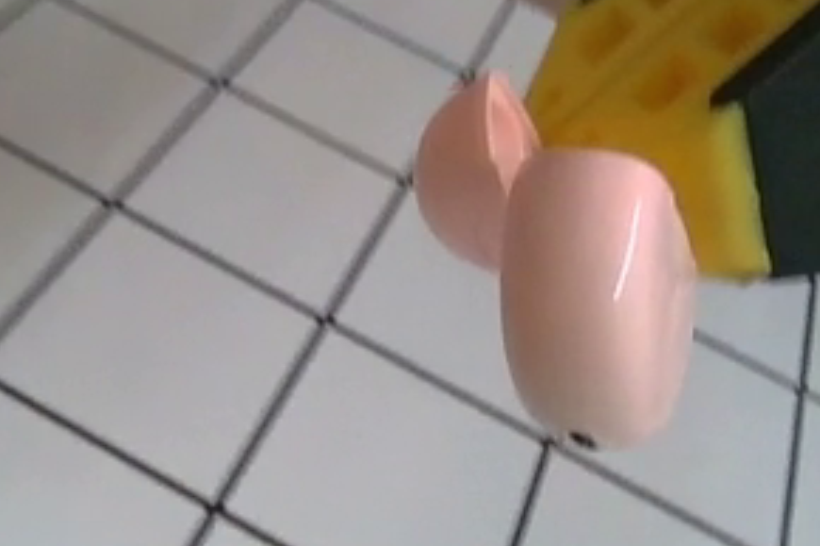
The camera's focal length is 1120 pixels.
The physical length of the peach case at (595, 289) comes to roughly 5.4 centimeters.
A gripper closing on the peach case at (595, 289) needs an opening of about 2.6 centimeters.
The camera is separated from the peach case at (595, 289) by 13.9 centimeters.
